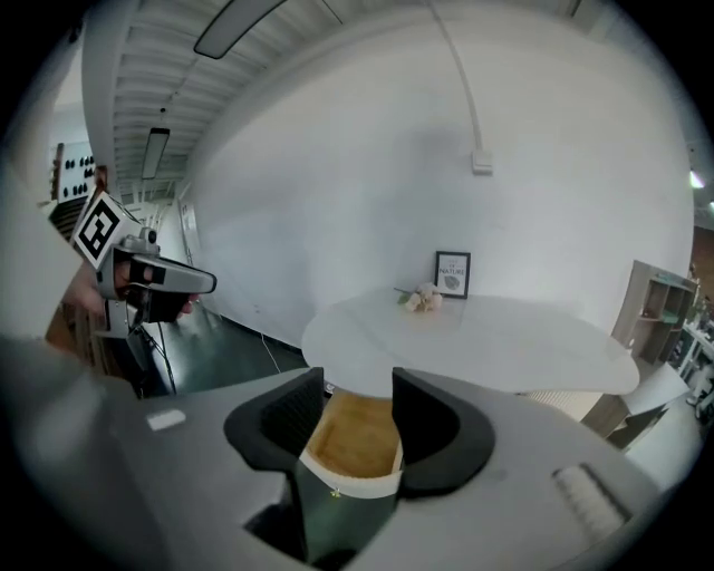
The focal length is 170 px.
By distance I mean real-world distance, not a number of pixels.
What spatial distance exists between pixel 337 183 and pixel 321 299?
71.4 centimetres

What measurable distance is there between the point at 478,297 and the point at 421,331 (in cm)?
40.8

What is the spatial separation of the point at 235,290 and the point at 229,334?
2.357 ft

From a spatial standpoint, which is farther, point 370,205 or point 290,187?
point 290,187

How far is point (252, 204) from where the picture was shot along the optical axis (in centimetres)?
113.7

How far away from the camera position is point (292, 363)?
56.52 inches

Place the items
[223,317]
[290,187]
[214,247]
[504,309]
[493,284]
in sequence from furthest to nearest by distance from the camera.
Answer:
[223,317] > [214,247] > [290,187] > [493,284] > [504,309]

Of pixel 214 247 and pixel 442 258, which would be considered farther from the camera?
pixel 214 247

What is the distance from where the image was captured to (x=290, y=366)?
1.399 metres

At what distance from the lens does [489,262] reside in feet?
2.061

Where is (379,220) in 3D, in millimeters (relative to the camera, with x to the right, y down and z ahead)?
(103, -319, 779)

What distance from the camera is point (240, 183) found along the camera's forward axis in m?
1.135

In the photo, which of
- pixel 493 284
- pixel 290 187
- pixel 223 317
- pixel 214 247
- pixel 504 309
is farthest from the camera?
pixel 223 317

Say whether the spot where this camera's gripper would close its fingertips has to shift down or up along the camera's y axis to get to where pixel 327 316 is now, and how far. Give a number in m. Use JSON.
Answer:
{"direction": "down", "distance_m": 0.064}

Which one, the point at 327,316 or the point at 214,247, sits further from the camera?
the point at 214,247

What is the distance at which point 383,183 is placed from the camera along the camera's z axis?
71.2 centimetres

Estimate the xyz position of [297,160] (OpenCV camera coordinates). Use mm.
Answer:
(-369, -764, 851)

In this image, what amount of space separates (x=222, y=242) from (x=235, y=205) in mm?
543

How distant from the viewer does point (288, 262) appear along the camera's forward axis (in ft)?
3.759

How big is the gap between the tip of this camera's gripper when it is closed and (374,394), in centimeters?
28.0

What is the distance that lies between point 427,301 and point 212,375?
2.030 metres

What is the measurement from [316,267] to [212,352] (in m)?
1.815

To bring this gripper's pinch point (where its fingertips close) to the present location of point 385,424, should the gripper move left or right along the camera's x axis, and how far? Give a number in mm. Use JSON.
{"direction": "right", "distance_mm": 93}

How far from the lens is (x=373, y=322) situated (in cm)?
59.0

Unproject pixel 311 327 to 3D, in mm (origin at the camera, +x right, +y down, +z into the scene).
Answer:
(-167, 147, 587)

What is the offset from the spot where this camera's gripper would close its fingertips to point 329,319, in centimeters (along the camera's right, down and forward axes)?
(-10.2, 7.3, 52.6)

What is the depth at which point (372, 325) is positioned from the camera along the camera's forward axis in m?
0.578
